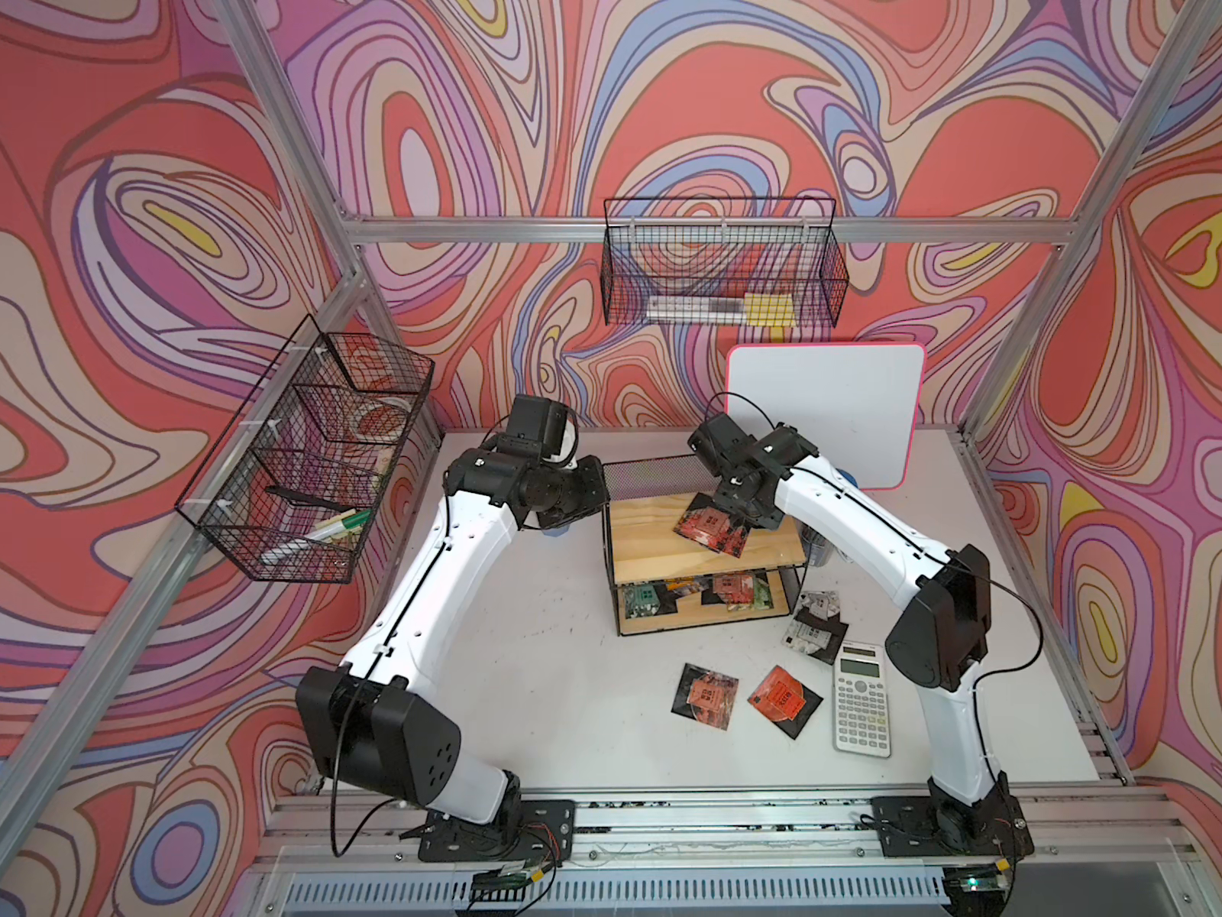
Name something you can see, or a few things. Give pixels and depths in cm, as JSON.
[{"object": "white patterned tea bag", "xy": [816, 627], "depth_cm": 92.2}, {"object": "green tea bag lower shelf", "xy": [641, 600], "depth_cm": 94.6}, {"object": "black wire two-tier shelf", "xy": [663, 576], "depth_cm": 80.3}, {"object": "yellow sticky notes", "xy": [760, 304], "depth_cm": 92.4}]
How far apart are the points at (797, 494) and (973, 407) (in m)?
0.826
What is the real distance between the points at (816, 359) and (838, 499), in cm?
44.0
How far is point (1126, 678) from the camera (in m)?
0.840
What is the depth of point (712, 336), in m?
1.098
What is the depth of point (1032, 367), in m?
1.058
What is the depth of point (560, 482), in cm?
65.2
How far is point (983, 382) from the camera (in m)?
1.178
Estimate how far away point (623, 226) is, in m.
0.887
